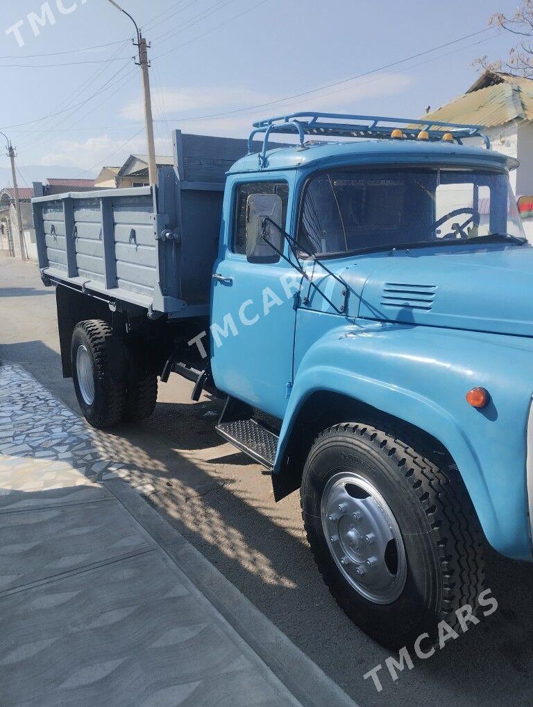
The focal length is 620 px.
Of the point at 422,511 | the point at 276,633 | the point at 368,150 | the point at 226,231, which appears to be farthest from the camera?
the point at 226,231

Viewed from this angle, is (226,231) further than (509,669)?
Yes

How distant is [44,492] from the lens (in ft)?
13.9

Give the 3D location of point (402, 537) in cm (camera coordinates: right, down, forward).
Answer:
(54, 73, 245)

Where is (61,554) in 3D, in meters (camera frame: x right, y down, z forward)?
(-1.14, 1.12, 3.42)

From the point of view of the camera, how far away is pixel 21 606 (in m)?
2.96

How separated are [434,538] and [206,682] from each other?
1.08 meters

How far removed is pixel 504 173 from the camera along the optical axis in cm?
377

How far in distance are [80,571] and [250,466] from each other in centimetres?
183

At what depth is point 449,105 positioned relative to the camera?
17734mm

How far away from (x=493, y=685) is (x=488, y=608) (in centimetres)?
48

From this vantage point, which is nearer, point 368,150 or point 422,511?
point 422,511

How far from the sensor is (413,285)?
2.73 meters

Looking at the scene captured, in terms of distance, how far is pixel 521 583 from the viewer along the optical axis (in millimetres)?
3170

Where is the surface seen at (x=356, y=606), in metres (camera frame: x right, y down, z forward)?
(0.40, 1.13, 2.76)

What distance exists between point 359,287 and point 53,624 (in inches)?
83.3

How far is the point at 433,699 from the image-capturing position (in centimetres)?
244

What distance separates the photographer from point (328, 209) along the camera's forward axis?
3.25 meters

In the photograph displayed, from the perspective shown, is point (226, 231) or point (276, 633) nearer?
point (276, 633)

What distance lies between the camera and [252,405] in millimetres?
3863

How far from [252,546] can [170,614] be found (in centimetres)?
86

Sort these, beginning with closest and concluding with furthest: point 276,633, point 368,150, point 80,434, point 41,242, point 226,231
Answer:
point 276,633 → point 368,150 → point 226,231 → point 80,434 → point 41,242

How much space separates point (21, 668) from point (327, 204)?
2580mm
